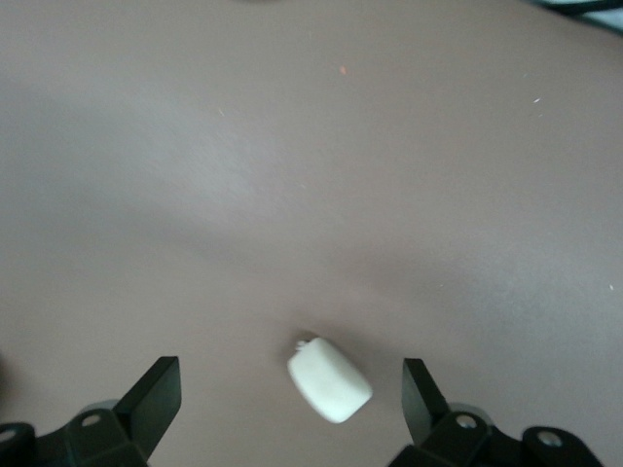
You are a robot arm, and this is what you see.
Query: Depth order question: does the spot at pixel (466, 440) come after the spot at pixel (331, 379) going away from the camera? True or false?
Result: false
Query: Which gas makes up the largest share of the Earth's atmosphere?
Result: Nitrogen.
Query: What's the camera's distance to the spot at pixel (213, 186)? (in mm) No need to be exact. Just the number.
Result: 310
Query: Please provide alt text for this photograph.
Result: A small white rounded object rests on a plain greyish surface between two black gripper fingers.
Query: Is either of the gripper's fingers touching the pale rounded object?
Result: No, neither is touching it.
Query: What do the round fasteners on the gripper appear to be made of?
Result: The fasteners appear to be made of metal.
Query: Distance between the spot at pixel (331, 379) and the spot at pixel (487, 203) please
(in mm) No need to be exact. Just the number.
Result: 183
